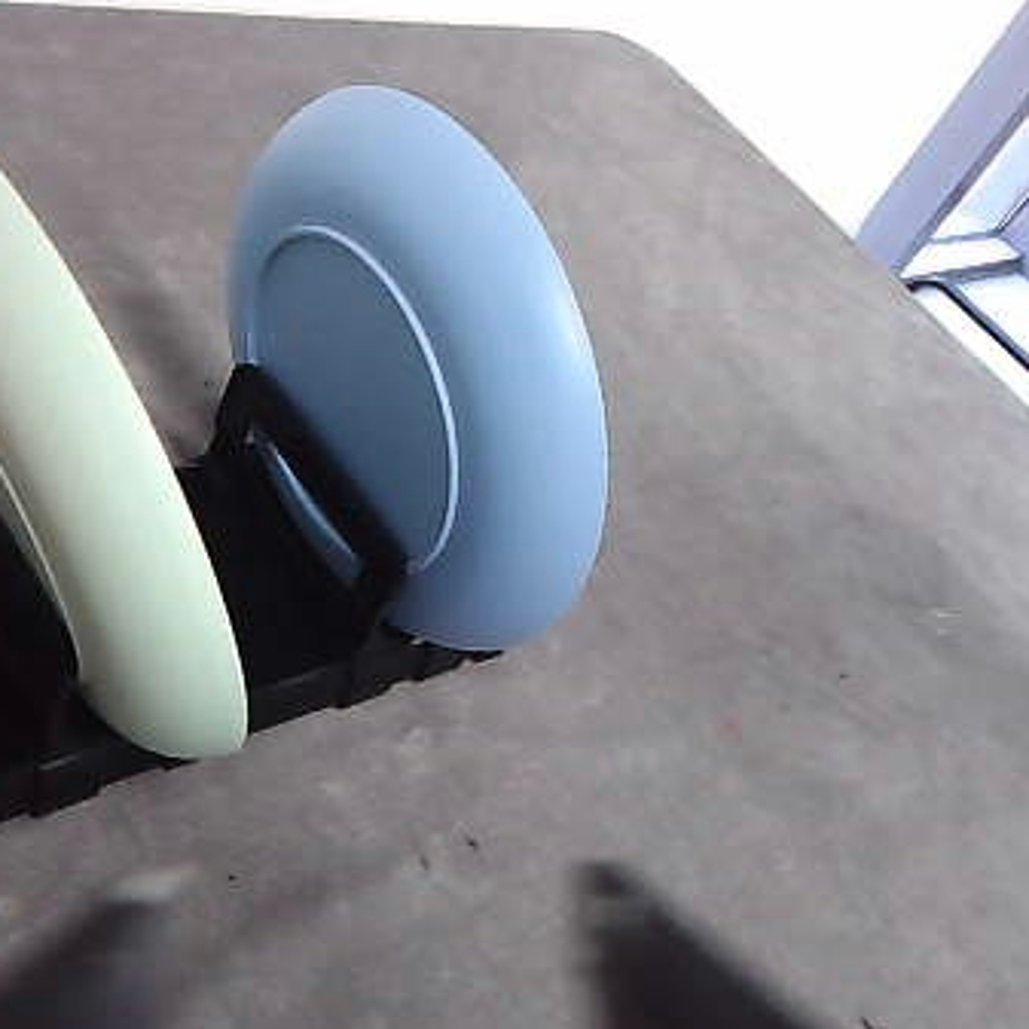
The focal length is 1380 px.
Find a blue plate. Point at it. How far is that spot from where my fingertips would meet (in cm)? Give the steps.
Where the fingertips would meet: at (385, 911), depth ≈ 12.3 cm
Blue plate: at (401, 294), depth ≈ 41.6 cm
Forward = object depth − fingertip depth = 41.6 − 12.3 = 29.3 cm
Right of the fingertips ≈ 0.7 cm
Down from the fingertips ≈ -11.5 cm
Total distance = √(forward² + right² + down²) = √(29.3² + 0.7² + (-11.5)²) = 31.5 cm
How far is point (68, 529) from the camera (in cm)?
32.5
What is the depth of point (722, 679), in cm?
63.0
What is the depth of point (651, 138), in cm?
100.2
